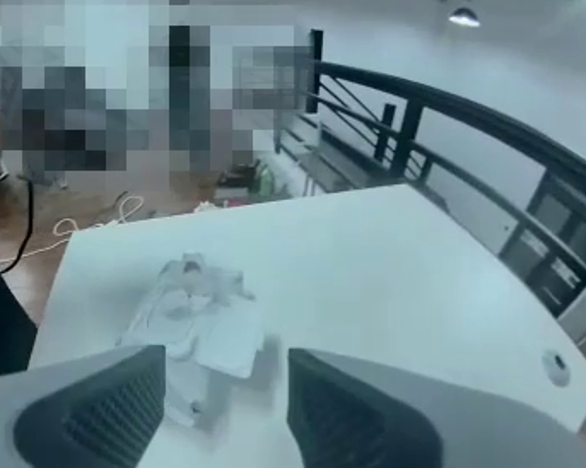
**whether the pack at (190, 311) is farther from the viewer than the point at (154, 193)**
No

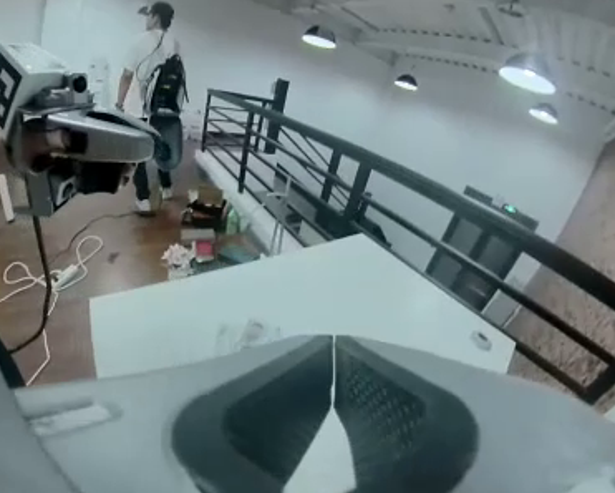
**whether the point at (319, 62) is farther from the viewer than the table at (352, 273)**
Yes

